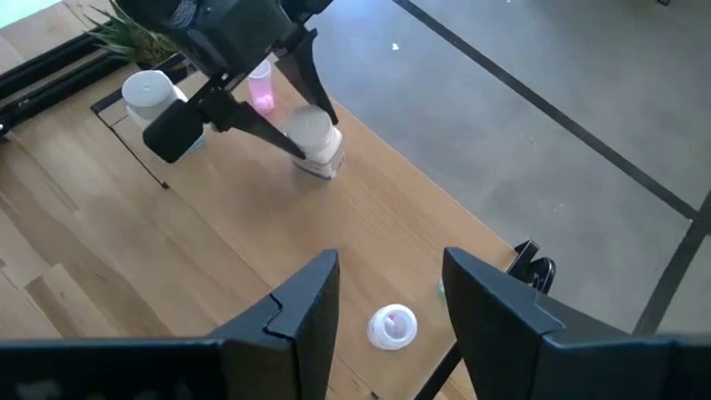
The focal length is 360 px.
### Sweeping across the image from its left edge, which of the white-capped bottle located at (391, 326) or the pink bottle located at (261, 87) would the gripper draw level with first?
the pink bottle

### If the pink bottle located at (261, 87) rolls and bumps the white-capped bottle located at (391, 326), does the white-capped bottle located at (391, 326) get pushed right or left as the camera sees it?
right

